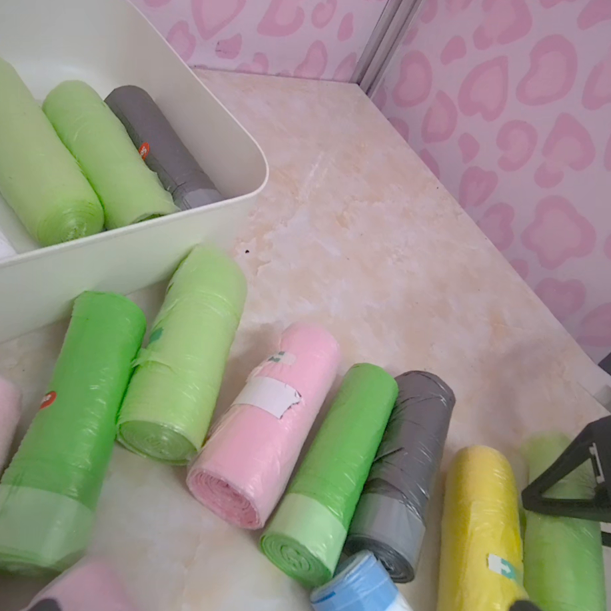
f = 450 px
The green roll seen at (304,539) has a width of 3.9 cm.
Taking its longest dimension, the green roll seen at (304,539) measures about 14.5 cm.
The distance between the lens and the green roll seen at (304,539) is 24.0 cm.
